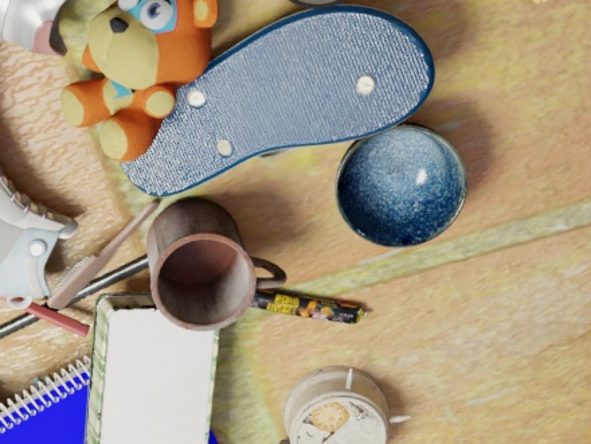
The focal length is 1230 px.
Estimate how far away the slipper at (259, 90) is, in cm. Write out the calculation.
Edge pixels: (121, 165), (434, 71)
Physical size across the line of sight ≈ 28.0 cm
Apparent size = √((434 − 121)² + (165 − 71)²) = 327 px
Distance from the camera = focal length × physical size / apparent size = 1230 × 28.0 / 327 = 105.3 cm
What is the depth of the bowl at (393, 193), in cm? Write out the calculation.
Edge pixels: (335, 186), (467, 186)
Physical size across the line of sight ≈ 11.5 cm
Apparent size = 467 − 335 = 132 px
Distance from the camera = focal length × physical size / apparent size = 1230 × 11.5 / 132 = 107.2 cm
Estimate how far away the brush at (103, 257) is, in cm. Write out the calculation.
Edge pixels: (49, 307), (156, 199)
Physical size across the line of sight ≈ 13.8 cm
Apparent size = √((156 − 49)² + (307 − 199)²) = 152 px
Distance from the camera = focal length × physical size / apparent size = 1230 × 13.8 / 152 = 111.7 cm
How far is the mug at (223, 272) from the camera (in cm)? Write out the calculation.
Edge pixels: (154, 218), (242, 314)
Physical size across the line of sight ≈ 11.5 cm
Apparent size = √((242 − 154)² + (314 − 218)²) = 130 px
Distance from the camera = focal length × physical size / apparent size = 1230 × 11.5 / 130 = 108.8 cm
